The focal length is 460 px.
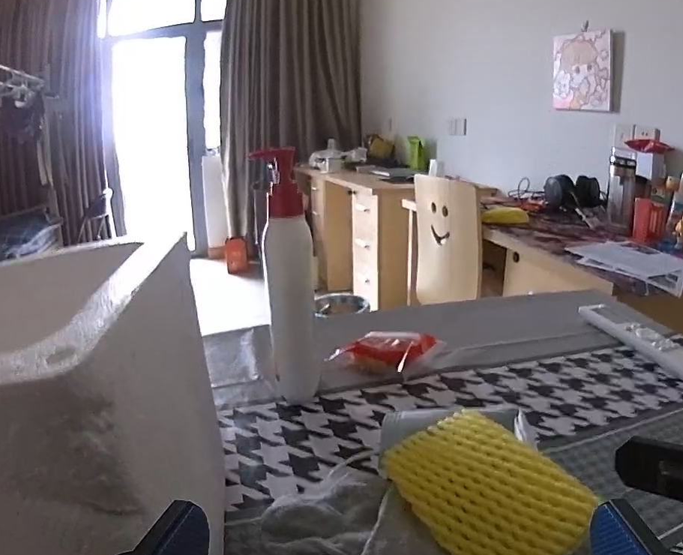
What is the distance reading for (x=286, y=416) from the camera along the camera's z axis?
35.2 cm

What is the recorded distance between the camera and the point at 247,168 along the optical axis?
3.617 meters

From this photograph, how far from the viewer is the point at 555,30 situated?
4.805ft

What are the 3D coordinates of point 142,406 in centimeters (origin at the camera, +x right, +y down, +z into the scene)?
(-6.5, 3.9, 13.6)

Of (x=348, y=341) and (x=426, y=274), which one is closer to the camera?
(x=348, y=341)

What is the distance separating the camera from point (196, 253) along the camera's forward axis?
12.660 feet

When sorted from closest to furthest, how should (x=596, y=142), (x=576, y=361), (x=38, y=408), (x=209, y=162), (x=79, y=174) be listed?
(x=38, y=408) → (x=576, y=361) → (x=596, y=142) → (x=79, y=174) → (x=209, y=162)

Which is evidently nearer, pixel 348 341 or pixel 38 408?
pixel 38 408

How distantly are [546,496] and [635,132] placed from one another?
1.414 meters

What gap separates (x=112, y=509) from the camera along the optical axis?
0.108m

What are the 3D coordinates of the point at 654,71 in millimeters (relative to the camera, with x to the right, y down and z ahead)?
(898, -686, 1070)

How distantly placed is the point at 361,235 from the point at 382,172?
1.820 feet

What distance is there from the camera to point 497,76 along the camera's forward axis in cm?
188.0

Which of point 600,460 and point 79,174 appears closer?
point 600,460

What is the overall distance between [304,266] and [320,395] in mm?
113

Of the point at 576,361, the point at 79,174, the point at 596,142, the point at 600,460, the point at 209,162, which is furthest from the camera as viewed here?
the point at 209,162

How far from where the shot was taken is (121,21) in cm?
318.0

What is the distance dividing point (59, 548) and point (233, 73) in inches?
149.89

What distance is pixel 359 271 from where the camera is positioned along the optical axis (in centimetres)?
222.5

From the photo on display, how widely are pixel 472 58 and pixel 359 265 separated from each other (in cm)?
118.8

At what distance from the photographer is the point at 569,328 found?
0.497 m

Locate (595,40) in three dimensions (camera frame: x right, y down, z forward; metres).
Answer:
(0.810, -0.860, 1.261)

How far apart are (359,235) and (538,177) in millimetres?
851
